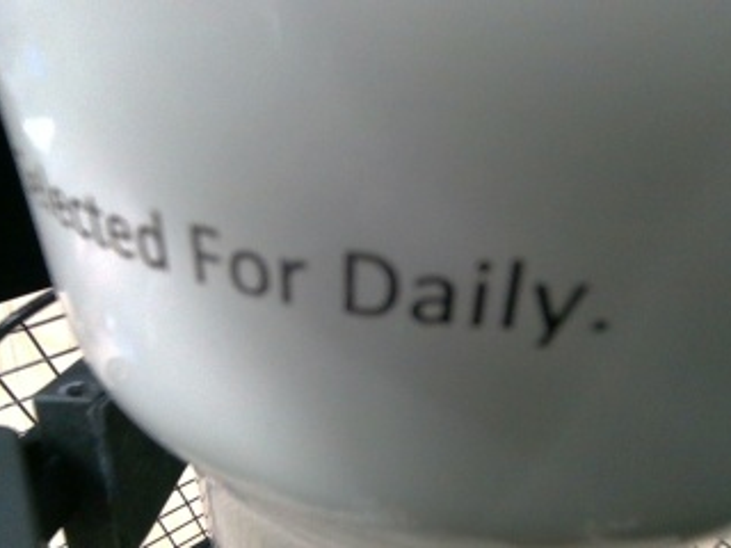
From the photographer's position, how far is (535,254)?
0.142 ft

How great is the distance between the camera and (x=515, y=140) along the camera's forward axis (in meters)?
0.04

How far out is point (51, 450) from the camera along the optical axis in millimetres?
75

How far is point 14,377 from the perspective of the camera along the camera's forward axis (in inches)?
13.80

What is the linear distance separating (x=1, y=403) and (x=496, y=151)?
39.6cm

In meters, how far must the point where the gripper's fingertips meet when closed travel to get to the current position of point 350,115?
0.07

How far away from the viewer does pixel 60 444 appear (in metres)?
0.07

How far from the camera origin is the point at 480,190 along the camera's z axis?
4.2 cm

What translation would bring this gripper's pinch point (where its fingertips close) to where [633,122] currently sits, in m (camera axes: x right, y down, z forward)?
(0.009, -0.019, -0.072)

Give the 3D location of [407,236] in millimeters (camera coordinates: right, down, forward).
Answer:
(4, -3, 44)

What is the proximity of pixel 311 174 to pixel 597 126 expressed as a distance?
0.080 feet

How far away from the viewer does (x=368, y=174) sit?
4.3 cm

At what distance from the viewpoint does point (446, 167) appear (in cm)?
4.2

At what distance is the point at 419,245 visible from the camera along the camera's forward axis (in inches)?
1.74

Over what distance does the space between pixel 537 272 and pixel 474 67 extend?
0.02 metres

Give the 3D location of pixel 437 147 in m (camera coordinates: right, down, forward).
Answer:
(0.006, -0.011, 0.041)

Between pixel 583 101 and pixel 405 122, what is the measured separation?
1.5 centimetres

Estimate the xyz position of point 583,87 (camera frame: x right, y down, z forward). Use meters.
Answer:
(0.018, -0.015, 0.039)
